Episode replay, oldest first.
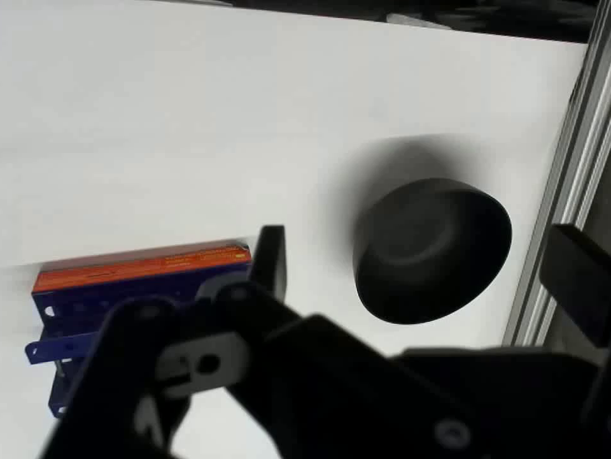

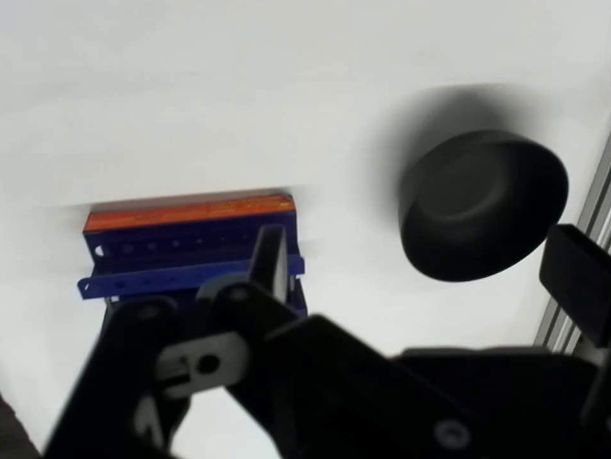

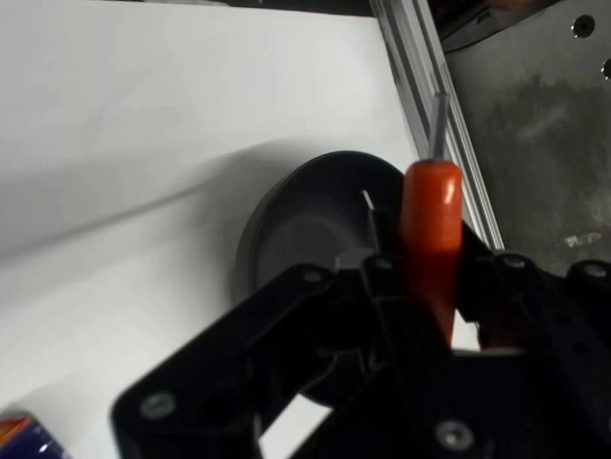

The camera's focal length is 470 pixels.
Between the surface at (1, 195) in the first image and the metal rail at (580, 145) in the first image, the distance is 53.8 centimetres.
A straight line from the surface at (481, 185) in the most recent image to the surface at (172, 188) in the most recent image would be 31.0 centimetres long.
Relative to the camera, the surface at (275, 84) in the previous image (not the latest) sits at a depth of 39.7 centimetres.
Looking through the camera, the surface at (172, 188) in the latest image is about 32.5 centimetres away.
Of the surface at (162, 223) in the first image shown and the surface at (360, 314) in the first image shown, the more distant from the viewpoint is the surface at (360, 314) in the first image shown.
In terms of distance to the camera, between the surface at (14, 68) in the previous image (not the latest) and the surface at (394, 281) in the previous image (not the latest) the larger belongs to the surface at (394, 281) in the previous image (not the latest).
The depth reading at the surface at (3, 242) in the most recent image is 27.0 centimetres.
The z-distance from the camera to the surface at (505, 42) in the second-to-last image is 40.1 centimetres.
